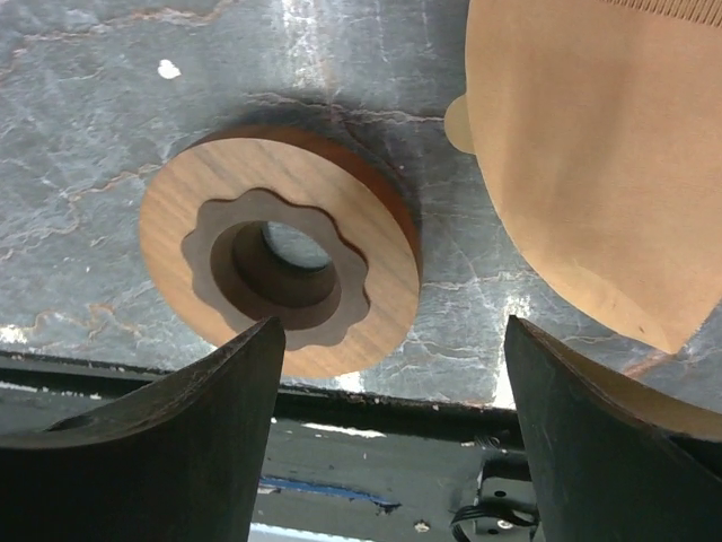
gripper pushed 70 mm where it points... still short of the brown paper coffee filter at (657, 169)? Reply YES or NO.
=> NO
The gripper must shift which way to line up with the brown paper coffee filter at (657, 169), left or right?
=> right
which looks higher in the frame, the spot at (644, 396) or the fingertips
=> the fingertips
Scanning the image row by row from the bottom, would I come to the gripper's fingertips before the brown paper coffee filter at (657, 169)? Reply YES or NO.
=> YES
